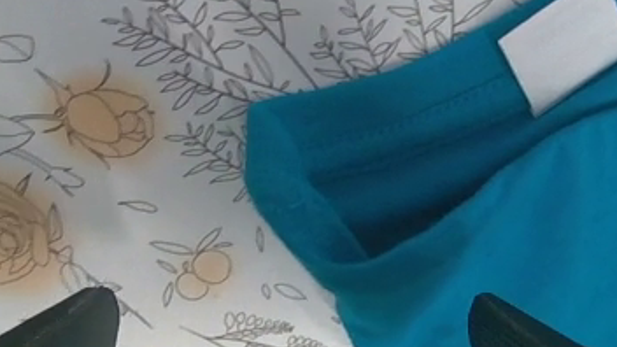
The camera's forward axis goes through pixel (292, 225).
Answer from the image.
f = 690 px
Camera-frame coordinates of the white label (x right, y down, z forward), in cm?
(6.3, -4.2, 15.3)

